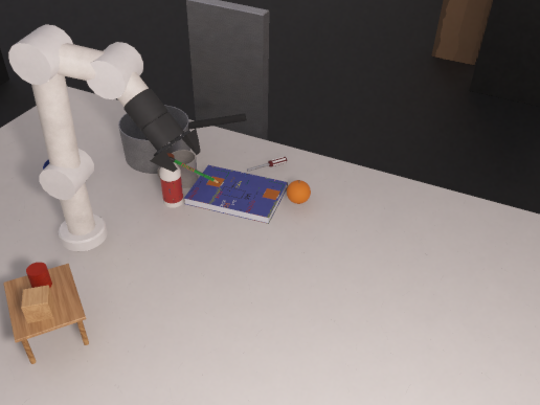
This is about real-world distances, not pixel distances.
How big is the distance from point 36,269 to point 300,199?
0.683 metres

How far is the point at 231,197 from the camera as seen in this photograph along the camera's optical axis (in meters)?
1.553

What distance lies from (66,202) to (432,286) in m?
0.884

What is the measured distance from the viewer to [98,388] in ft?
3.660

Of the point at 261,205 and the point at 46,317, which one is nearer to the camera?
the point at 46,317

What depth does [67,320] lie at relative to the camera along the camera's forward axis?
1.124 meters

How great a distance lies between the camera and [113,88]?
3.832 feet

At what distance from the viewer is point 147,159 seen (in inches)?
64.34

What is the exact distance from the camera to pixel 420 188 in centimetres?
163.1

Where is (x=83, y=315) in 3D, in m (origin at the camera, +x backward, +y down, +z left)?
(-1.134, 0.223, 0.369)

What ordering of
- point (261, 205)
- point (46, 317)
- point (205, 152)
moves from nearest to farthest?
point (46, 317)
point (261, 205)
point (205, 152)

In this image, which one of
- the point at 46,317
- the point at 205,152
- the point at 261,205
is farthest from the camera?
the point at 205,152

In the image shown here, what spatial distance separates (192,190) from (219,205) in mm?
100

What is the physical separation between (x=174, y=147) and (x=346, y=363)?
2.643 feet

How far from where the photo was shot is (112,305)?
1.280 metres

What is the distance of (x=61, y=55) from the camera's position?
1.124m

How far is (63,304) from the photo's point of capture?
1157 mm

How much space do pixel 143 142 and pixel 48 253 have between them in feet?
1.300

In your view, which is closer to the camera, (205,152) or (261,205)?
(261,205)

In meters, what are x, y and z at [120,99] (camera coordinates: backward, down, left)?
(-1.185, -0.210, 0.306)

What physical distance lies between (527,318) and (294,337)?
0.537 metres

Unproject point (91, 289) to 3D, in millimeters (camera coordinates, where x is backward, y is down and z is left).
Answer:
(-1316, 199, 408)
